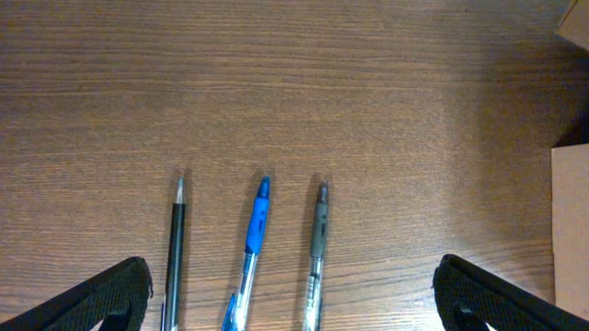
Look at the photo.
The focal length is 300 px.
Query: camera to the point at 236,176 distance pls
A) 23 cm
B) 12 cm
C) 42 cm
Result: A) 23 cm
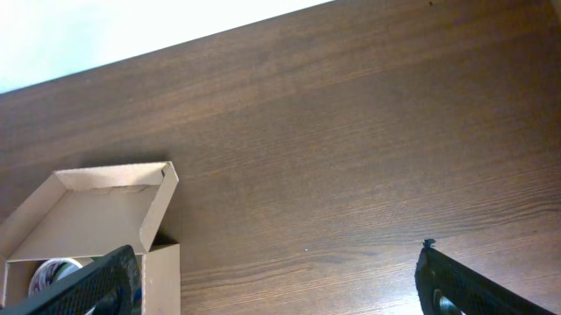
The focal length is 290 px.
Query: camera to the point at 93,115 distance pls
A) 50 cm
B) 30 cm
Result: A) 50 cm
